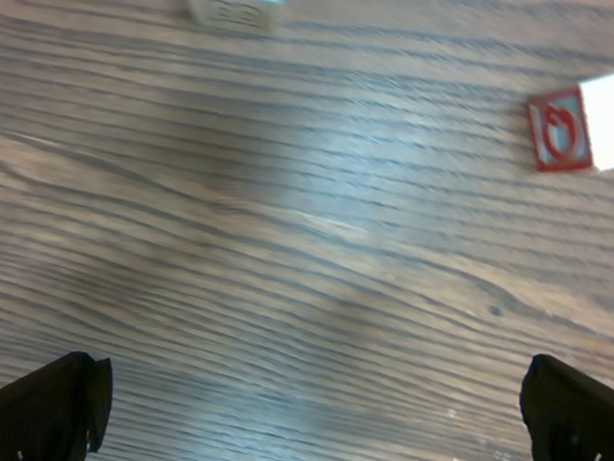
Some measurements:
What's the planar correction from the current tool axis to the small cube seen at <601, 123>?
right by 10.1 centimeters and up by 4.4 centimeters
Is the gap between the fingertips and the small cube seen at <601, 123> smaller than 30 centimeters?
yes
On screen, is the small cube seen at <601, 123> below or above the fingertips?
above
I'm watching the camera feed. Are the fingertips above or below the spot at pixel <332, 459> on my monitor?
above
